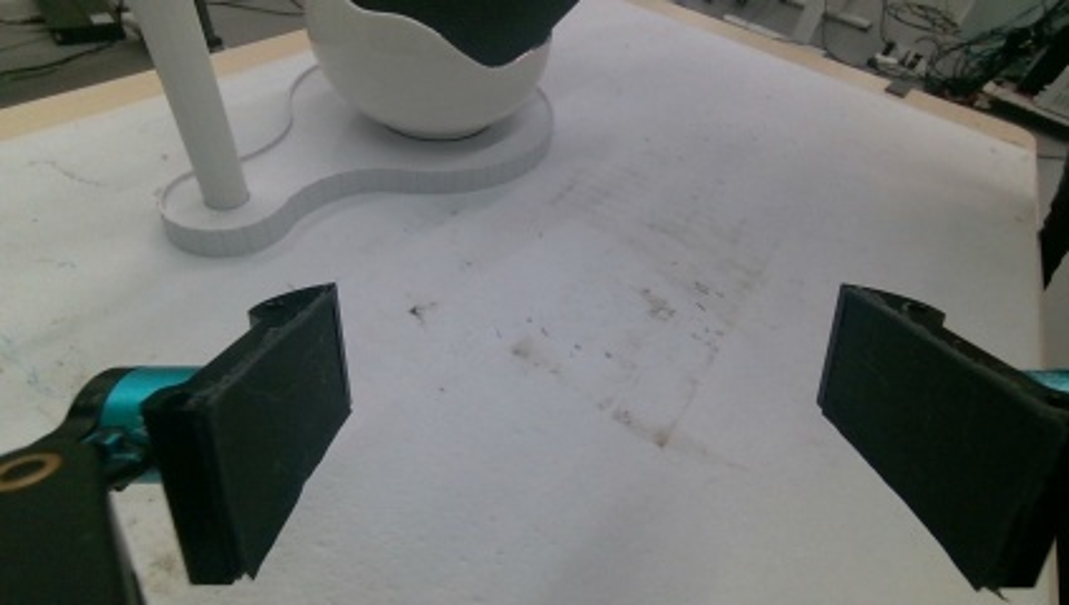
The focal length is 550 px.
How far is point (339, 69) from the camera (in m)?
0.282
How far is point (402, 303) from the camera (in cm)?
25.2
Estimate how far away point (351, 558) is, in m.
0.169
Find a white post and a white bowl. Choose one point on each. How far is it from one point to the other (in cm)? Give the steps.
White post: at (220, 190), depth ≈ 25.6 cm
White bowl: at (402, 74), depth ≈ 27.3 cm
Gap across the image ≈ 10.2 cm
Depth gap = 27.3 - 25.6 = 1.7 cm
Straight-line distance = √(gap across the image² + depth gap²) = √(10.2² + 1.7²) = 10.3 cm
